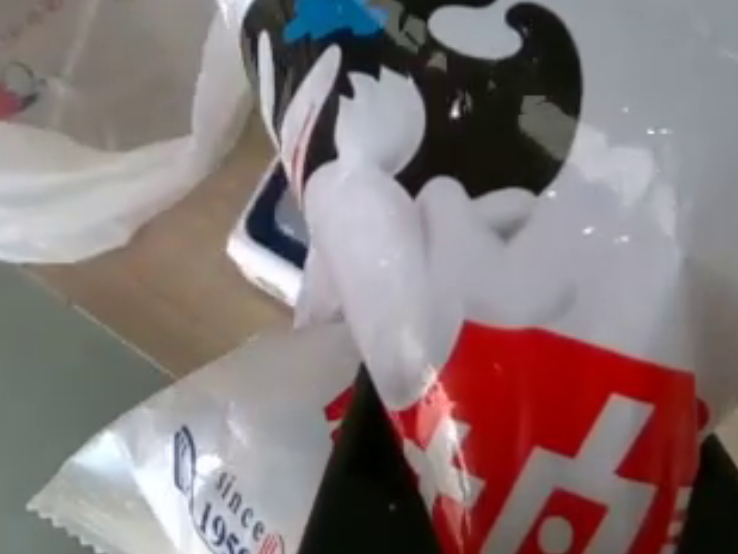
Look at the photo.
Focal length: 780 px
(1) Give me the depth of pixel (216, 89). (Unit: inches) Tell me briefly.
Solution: From where the picture was taken, pixel (216, 89) is about 17.3 inches away.
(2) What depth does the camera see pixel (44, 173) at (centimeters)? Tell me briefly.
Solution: Pixel (44, 173) has a depth from the camera of 41.3 centimeters.
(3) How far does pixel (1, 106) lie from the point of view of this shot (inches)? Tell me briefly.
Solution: Measured from the camera, pixel (1, 106) is 20.4 inches away.
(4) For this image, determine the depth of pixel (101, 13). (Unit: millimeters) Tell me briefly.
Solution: The estimated depth of pixel (101, 13) from the camera is 533 millimeters.
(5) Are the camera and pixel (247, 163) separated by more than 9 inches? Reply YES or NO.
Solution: YES
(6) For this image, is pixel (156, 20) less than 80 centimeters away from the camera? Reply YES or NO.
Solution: YES
